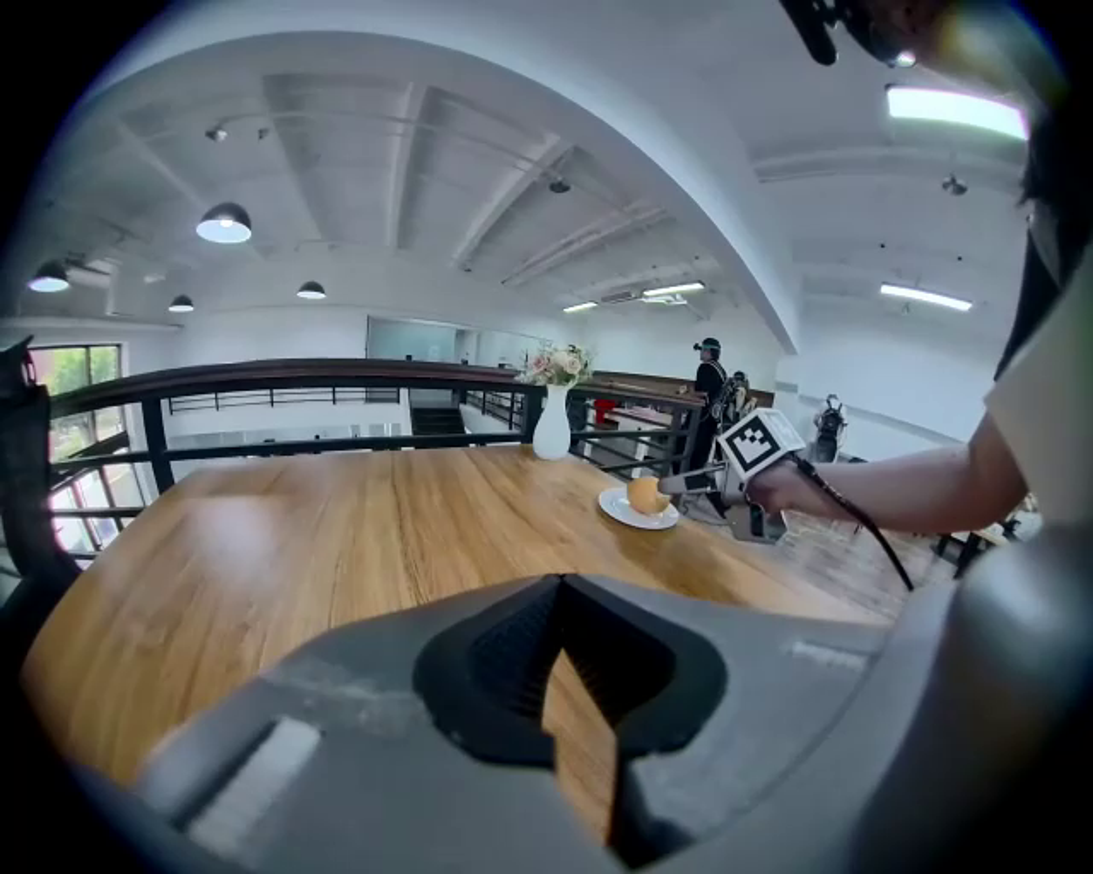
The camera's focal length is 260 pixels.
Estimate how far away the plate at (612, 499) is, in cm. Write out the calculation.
Actual size ≈ 15.5 cm
Edge pixels: (599, 495), (674, 525)
Size in pixels = √((674 − 599)² + (525 − 495)²) = 81 px
Depth = focal length × actual size ÷ size in pixels = 260 × 15.5 ÷ 81 = 49.8 cm
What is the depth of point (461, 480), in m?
0.537
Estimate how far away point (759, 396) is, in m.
3.976
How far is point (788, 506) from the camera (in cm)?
25.8
